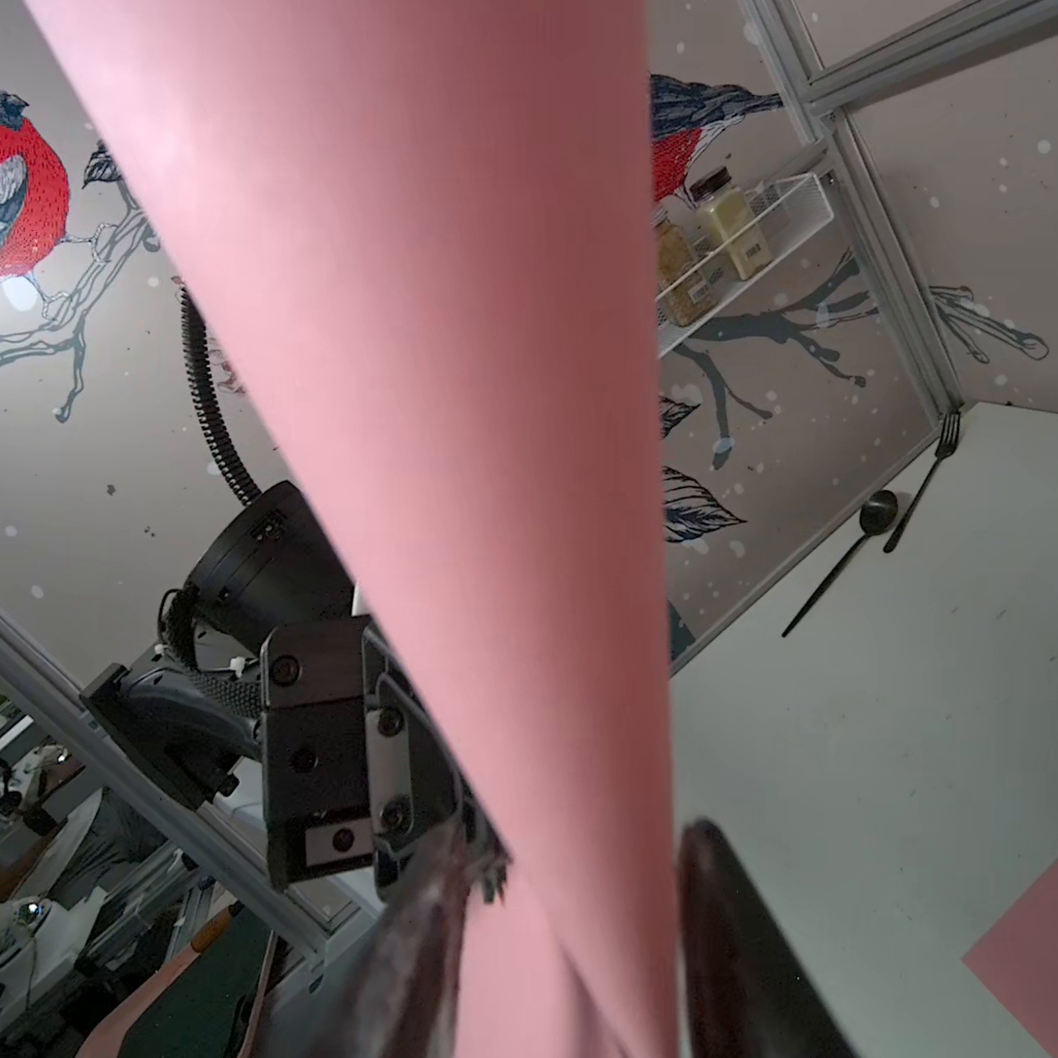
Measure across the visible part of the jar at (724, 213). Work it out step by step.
Physical size ≈ 10.7 cm
Opposite edges: (704, 176), (756, 272)
Apparent size = sqrt((756 - 704)^2 + (272 - 176)^2) = 109 px
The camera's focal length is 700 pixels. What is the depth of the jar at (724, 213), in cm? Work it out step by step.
Distance from the camera = focal length * physical size / apparent size = 700 * 10.7 / 109 = 68.7 cm
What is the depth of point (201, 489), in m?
0.73
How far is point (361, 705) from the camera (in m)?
0.19
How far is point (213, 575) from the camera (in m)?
0.26
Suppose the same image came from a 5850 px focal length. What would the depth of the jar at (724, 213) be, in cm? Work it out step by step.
Distance from the camera = focal length * physical size / apparent size = 5850 * 10.7 / 109 = 574.3 cm
